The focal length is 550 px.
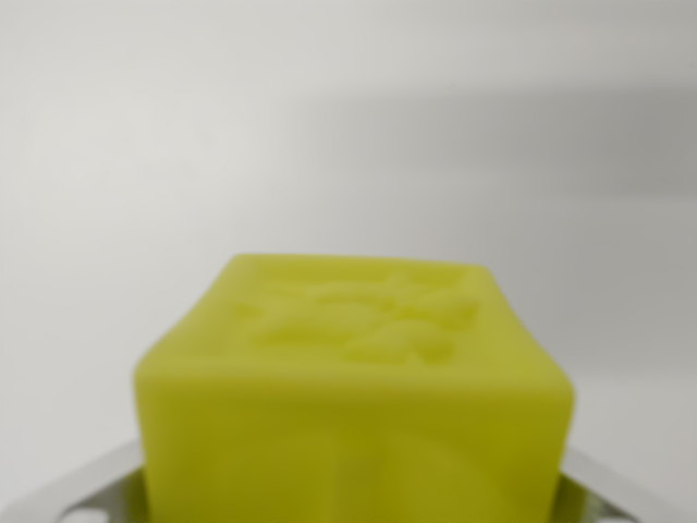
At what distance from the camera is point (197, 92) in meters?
0.35

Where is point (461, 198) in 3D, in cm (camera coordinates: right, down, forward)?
(6.9, -4.2, 36.4)

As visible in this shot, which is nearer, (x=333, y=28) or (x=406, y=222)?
(x=333, y=28)

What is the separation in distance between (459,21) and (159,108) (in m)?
0.19

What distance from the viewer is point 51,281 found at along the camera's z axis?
386mm

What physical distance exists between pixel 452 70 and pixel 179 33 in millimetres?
169

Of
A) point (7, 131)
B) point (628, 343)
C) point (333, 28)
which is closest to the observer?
point (333, 28)

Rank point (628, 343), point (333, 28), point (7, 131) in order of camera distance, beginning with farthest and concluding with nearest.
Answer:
point (628, 343)
point (7, 131)
point (333, 28)

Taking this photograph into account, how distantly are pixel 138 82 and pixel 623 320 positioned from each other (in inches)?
14.09

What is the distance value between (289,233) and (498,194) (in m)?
0.14

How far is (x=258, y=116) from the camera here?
1.153ft

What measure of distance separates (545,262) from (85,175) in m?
0.31

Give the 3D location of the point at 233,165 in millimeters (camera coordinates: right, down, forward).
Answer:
(-80, -64, 361)

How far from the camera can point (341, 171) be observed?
1.181 feet

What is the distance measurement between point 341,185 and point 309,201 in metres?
0.02

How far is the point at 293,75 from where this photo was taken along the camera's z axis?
13.56 inches

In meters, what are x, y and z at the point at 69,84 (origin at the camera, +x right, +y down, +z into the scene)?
(-0.181, -0.112, 0.349)

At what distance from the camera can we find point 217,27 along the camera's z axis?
33.8 centimetres

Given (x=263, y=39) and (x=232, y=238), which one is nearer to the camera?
(x=263, y=39)

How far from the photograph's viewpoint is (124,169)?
1.191 ft

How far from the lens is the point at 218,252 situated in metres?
0.38

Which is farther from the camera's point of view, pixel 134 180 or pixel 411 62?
pixel 134 180

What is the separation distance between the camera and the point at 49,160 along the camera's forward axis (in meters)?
0.36
